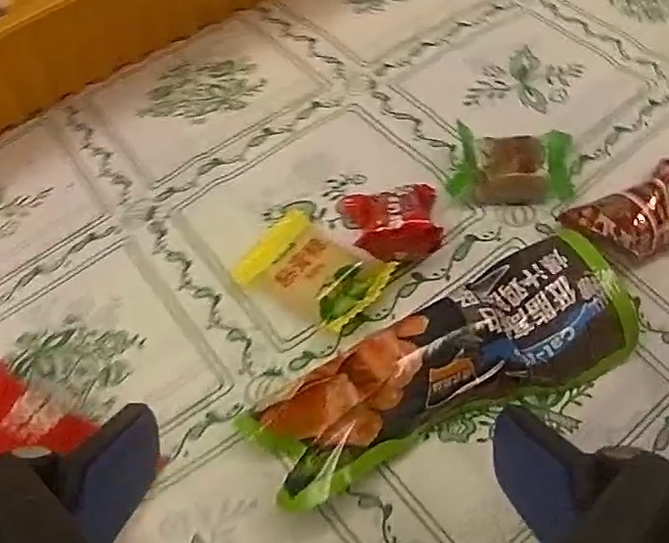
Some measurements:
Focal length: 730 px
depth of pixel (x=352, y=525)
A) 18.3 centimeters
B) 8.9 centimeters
A)
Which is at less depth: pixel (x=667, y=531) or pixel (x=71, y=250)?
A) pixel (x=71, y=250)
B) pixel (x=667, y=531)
B)
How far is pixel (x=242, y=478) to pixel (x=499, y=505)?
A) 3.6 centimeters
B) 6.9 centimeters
B)
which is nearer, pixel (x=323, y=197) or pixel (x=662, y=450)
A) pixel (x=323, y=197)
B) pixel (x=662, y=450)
B)
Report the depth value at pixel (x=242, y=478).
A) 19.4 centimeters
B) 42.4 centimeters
A)
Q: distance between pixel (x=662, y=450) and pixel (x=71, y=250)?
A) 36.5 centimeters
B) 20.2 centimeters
B)
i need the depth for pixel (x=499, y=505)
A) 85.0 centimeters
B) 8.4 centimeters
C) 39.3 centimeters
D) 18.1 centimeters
D)
